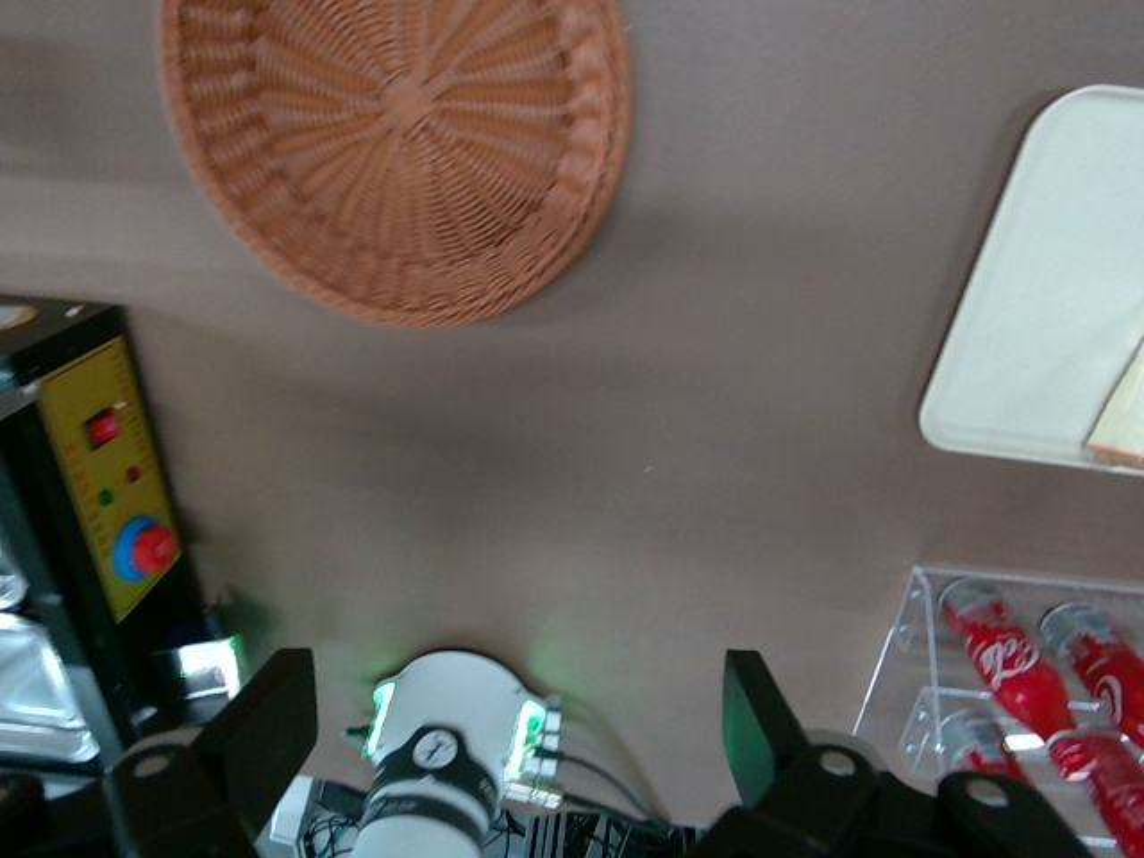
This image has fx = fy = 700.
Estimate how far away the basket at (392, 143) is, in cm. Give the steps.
Physical size: about 28.7 cm
Opposite edges: (188, 163), (622, 163)
Apparent size = 622 - 188 = 434 px
Depth = focal length * physical size / apparent size = 700 * 28.7 / 434 = 46.3 cm
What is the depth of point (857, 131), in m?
0.463
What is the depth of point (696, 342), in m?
0.547
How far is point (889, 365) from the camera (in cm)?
54.1
